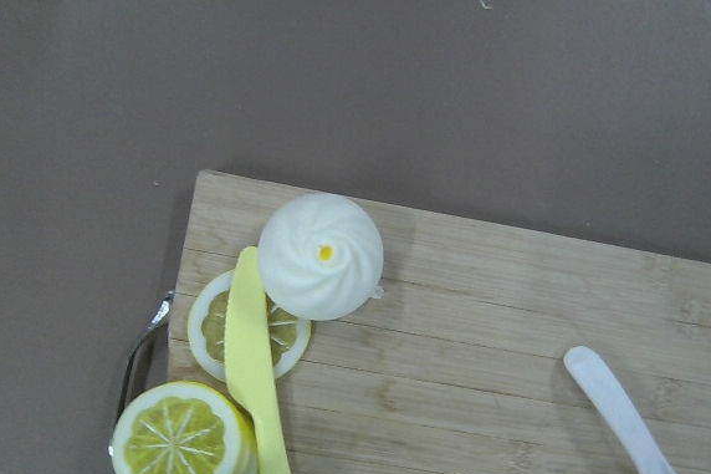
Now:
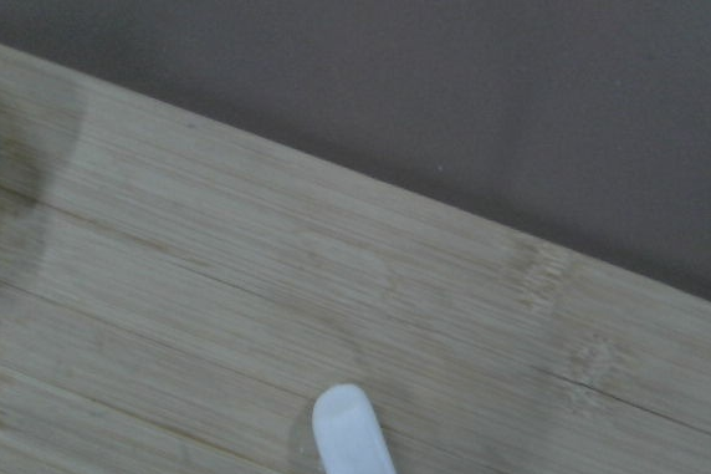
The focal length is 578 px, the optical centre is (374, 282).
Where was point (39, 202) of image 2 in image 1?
[397, 280]
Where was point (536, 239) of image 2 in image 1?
[654, 253]
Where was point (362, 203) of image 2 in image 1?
[566, 250]
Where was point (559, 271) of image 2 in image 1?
[668, 268]
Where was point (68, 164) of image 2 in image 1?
[410, 257]
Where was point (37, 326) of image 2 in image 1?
[406, 349]
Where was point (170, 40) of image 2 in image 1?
[437, 179]
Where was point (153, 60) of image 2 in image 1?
[429, 191]
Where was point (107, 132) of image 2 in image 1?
[428, 236]
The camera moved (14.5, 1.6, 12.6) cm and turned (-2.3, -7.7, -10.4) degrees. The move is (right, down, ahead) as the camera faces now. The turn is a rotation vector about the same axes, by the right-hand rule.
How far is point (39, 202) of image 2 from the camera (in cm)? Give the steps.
Same point in image 1: (397, 280)
Lens distortion: small
With the camera's turn undone = (397, 280) rotated by (2.3, 7.7, 10.4) degrees = (477, 268)
Disparity in x = 477 - 39 = 438 px
Pixels from centre = 477 - 374 = 103 px
Depth = (focal length * move right - pixels from centre * move ahead) / disparity = (578 * 14.5 - 103 * 12.6) / 438 = (8381 - 1297.8) / 438 = 7083.2 / 438 = 16.2 cm
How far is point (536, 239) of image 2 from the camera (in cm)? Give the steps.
Same point in image 1: (654, 253)
Lens distortion: small
With the camera's turn undone = (654, 253) rotated by (2.3, 7.7, 10.4) degrees = (760, 289)
Disparity in x = 760 - 536 = 224 px
Pixels from centre = 760 - 374 = 386 px
Depth = (focal length * move right - pixels from centre * move ahead) / disparity = (578 * 14.5 - 386 * 12.6) / 224 = (8381 - 4863.6) / 224 = 3517.4 / 224 = 15.7 cm
